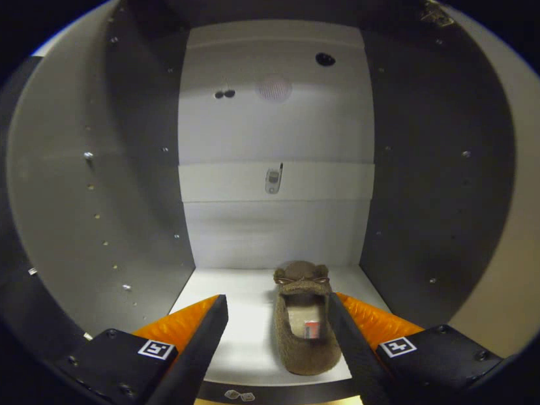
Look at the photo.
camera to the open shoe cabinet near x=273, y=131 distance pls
Depth: 32.8 cm.
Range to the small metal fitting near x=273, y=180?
About 34.6 cm.
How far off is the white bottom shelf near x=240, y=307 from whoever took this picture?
Around 28.1 cm.
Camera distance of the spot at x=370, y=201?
Looks like 34.9 cm.
